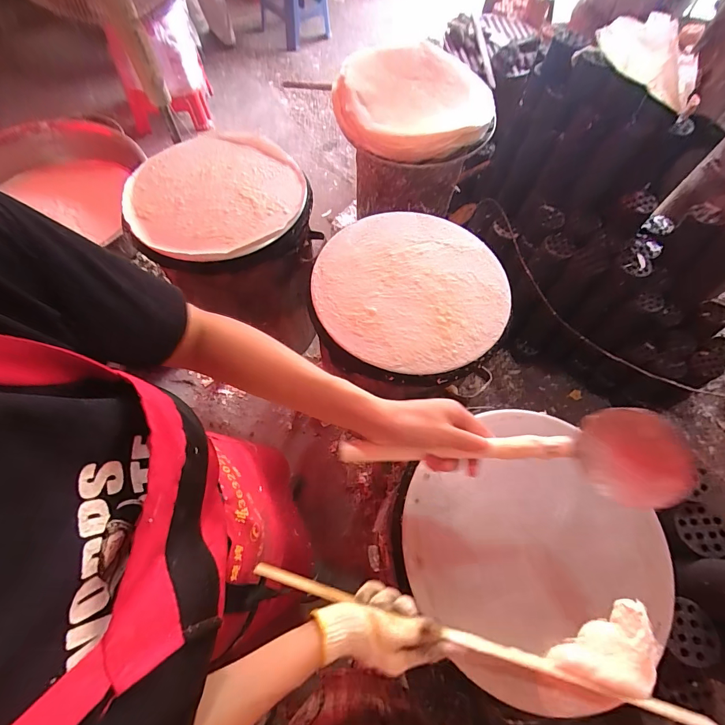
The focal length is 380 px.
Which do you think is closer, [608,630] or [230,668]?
[230,668]

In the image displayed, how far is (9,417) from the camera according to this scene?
0.181 metres

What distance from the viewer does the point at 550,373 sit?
1.646m

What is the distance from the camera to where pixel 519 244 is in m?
1.404

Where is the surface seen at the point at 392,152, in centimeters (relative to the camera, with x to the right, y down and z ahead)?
(7.2, -49.7, 89.1)

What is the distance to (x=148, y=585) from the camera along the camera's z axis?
252 mm

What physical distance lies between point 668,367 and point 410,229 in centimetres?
113.5

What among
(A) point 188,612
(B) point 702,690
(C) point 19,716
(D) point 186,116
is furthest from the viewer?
(D) point 186,116

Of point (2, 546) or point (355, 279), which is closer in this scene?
point (2, 546)

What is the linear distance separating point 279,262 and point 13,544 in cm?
68.9

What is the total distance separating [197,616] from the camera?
0.285 meters

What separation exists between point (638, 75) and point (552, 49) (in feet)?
1.186

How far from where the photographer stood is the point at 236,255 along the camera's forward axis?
0.748 meters

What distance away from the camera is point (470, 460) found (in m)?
0.393

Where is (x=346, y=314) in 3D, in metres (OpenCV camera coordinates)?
(-0.030, -0.088, 0.696)

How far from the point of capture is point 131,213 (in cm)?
75.3

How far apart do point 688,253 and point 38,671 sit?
1.744 meters

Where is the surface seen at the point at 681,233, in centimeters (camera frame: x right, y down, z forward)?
(105.5, -42.6, 124.2)

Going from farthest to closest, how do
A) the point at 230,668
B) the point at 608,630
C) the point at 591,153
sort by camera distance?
the point at 591,153 > the point at 608,630 > the point at 230,668

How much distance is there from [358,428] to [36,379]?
244 millimetres

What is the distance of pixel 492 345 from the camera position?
2.252 ft

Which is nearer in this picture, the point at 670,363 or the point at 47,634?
the point at 47,634

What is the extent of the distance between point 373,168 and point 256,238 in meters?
0.426
